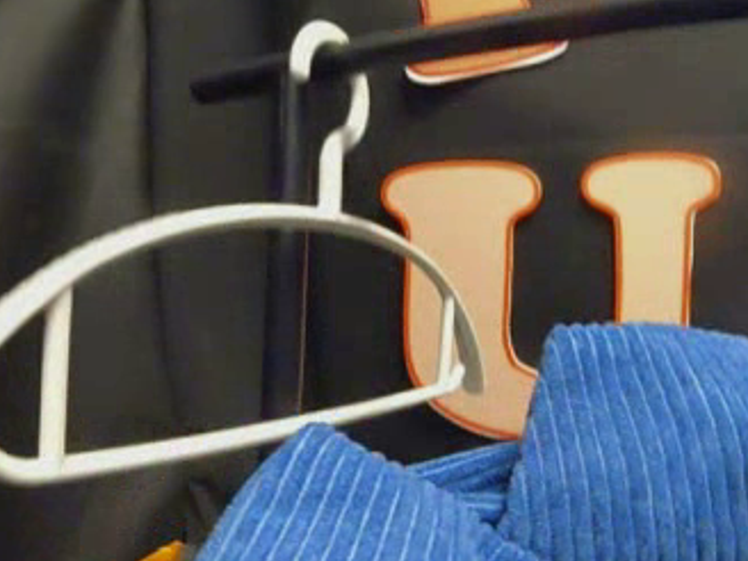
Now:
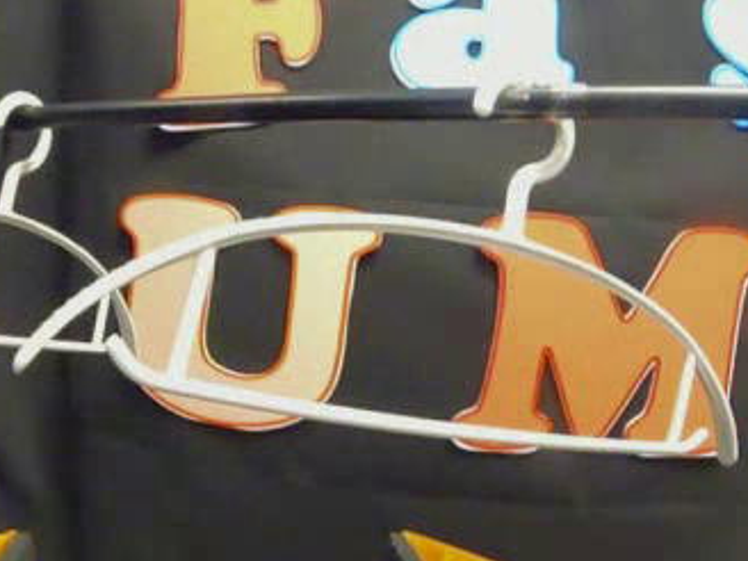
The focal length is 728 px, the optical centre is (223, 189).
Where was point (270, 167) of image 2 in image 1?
[567, 114]
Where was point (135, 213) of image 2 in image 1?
[403, 191]
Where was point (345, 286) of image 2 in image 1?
[683, 251]
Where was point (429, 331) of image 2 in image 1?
out of view
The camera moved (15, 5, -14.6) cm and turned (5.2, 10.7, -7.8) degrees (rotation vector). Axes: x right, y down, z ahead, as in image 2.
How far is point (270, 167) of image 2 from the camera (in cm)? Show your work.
Same point in image 1: (567, 114)
Lens distortion: too large to triangulate
Depth by eye ≈ 81.7 cm
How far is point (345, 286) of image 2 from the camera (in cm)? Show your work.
Same point in image 1: (683, 251)
Lens distortion: too large to triangulate
Depth by eye ≈ 76.1 cm
